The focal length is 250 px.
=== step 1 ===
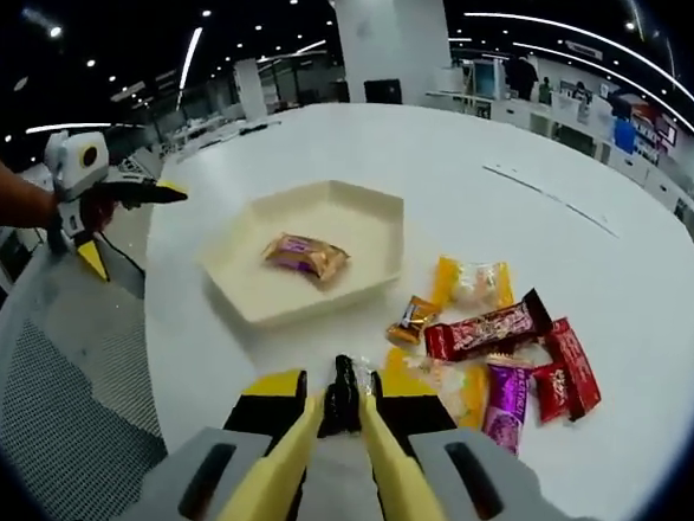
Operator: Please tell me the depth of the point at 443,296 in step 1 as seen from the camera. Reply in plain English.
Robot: Approximately 19.0cm.
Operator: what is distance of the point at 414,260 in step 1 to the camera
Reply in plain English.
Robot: 23.6cm.
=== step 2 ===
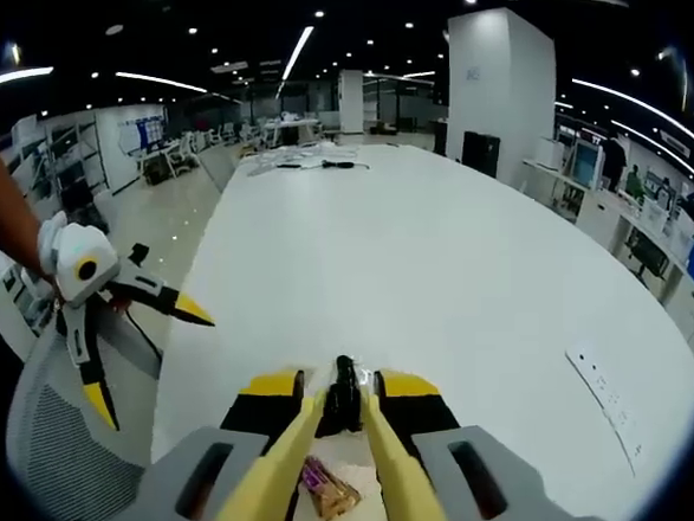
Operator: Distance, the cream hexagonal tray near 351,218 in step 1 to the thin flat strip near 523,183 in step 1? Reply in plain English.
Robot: Just about 32.4cm.
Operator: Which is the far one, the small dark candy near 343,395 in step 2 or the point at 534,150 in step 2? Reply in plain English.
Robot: That's the point at 534,150 in step 2.
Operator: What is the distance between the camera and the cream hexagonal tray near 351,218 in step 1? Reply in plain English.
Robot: Somewhere near 29.5cm.
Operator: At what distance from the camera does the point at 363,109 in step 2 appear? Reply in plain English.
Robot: Close to 557.1cm.
